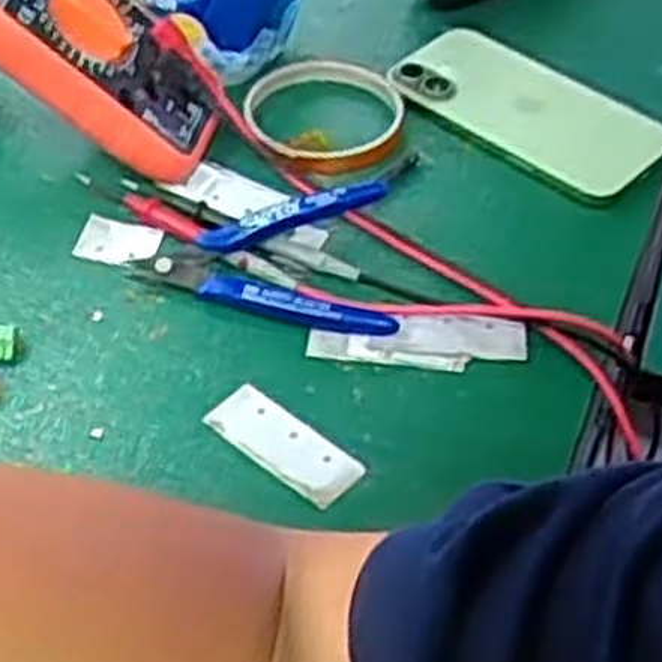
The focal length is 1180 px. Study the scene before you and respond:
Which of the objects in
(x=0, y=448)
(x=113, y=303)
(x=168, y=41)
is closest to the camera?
(x=0, y=448)

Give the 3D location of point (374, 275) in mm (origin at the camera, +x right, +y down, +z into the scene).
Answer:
(20, -26, 561)

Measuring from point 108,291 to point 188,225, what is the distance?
5.1 centimetres

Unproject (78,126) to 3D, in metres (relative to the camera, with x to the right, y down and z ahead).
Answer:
(-0.126, -0.101, 0.594)

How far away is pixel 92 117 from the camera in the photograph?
58.1cm

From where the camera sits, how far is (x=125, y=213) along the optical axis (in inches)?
22.93

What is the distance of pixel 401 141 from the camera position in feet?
2.050

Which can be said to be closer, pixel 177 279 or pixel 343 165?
pixel 177 279

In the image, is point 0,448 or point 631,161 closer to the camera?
point 0,448

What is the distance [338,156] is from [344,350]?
12.7 cm

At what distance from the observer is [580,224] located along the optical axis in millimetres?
609

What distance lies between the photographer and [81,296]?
1.791 ft

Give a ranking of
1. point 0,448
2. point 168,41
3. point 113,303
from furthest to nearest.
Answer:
point 168,41, point 113,303, point 0,448

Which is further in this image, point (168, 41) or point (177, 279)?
point (168, 41)

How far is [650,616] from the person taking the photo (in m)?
0.279

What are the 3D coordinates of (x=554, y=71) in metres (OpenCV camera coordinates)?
(0.120, -0.139, 0.660)

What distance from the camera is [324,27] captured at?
2.357 ft

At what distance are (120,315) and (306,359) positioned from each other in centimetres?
9.0

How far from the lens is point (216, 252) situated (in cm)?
55.2

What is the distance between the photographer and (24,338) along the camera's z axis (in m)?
0.528

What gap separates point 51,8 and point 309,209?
15.4cm

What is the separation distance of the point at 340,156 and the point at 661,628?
0.379 meters

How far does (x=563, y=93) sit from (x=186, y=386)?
10.79 inches
